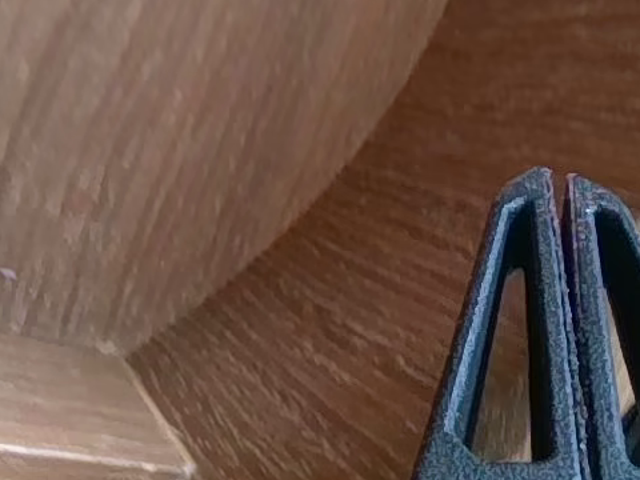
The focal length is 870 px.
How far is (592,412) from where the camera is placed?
3.25 inches

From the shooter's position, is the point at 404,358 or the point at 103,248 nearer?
the point at 404,358

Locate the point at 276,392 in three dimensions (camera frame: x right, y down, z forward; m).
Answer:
(-0.006, 0.025, 0.146)

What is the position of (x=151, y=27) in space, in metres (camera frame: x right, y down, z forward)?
(-0.032, -0.042, 0.181)

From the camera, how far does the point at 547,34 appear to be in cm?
16.1

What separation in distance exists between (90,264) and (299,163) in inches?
1.87

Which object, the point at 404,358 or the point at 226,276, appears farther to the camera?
the point at 226,276

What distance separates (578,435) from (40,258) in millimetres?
127

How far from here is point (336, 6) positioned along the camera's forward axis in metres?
0.194

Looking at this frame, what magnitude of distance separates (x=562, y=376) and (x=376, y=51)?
0.126 meters

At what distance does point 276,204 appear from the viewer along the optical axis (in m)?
0.197

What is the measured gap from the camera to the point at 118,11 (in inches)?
7.01

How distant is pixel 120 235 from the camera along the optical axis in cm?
18.6

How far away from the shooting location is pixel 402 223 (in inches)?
6.46

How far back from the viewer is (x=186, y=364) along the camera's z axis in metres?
0.173

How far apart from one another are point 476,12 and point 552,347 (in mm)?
117

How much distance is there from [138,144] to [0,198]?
27 mm

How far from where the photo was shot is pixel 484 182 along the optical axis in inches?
5.97

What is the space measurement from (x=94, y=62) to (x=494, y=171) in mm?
81

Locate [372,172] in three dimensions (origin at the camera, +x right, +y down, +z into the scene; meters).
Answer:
(0.012, -0.015, 0.188)
